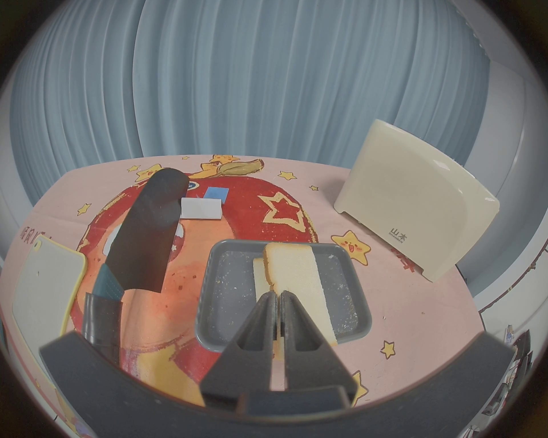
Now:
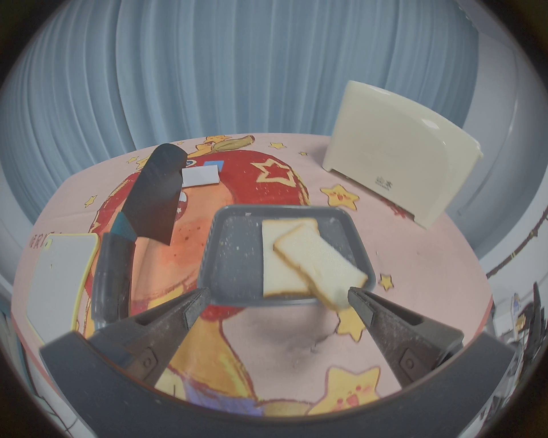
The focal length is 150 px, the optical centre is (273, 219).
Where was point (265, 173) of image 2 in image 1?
[273, 211]
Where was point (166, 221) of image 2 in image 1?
[158, 265]
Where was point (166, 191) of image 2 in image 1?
[160, 226]
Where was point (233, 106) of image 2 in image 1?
[244, 122]
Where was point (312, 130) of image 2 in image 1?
[320, 156]
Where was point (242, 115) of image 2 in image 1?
[253, 133]
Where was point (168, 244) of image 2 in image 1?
[159, 291]
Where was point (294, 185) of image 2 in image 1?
[303, 229]
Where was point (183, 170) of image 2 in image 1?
[183, 200]
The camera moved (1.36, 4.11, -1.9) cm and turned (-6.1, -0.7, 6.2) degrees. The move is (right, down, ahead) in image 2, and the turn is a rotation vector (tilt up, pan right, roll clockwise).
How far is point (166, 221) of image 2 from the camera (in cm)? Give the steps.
In image 1: (158, 265)
Lens distortion: too large to triangulate
Depth by eye ≈ 14.6 cm
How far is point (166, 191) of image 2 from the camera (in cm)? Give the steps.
In image 1: (160, 226)
Lens distortion: too large to triangulate
Depth by eye ≈ 15.2 cm
